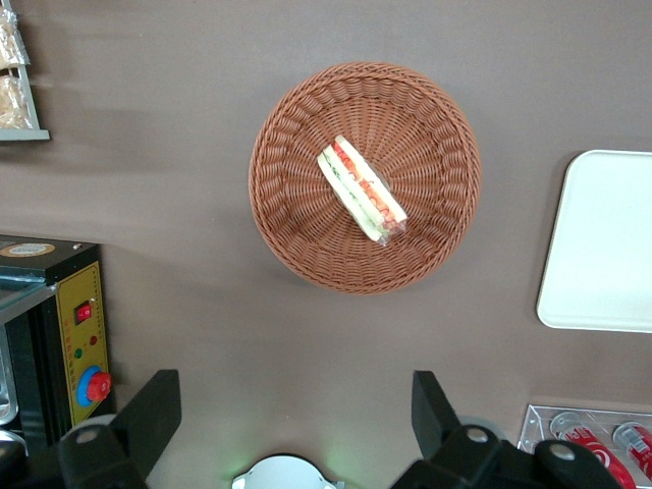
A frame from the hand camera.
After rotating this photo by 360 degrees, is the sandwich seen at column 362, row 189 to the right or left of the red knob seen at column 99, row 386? Right
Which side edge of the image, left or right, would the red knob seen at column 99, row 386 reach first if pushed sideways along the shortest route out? Left
